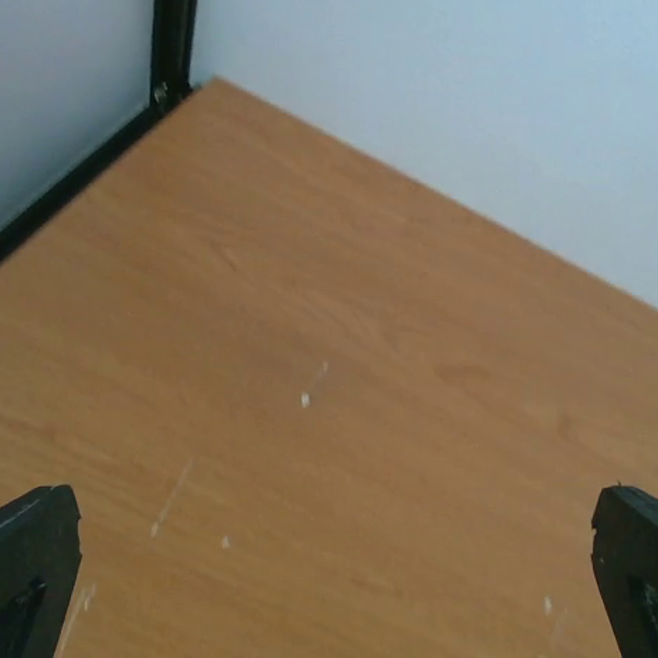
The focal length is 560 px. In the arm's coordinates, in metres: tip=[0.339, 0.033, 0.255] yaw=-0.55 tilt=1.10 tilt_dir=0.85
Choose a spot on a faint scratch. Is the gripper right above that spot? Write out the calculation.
Faint scratch: pixel (175, 489)
Going straight down, the gripper lands at: (181, 656)
Offset right in the picture: about -0.018 m
Offset up in the picture: about 0.084 m
Picture right, in the arm's axes = (cos(yaw), sin(yaw)) = (cos(-0.55), sin(-0.55)) = (0.853, -0.523)
Picture up, in the arm's axes = (-sin(yaw), cos(yaw)) = (0.523, 0.853)
Move = offset right * picture right + offset up * picture up = -0.018 * (0.853, -0.523) + 0.084 * (0.523, 0.853) = (0.029, 0.081) m
Goal = tip + move = (0.339, 0.033) + (0.029, 0.081) = (0.368, 0.114) m
Length of the move = sqrt(0.029^2 + 0.081^2) = 0.086 m
Lined up (within 0.02 m)? 0.086 >= 0.02, so no
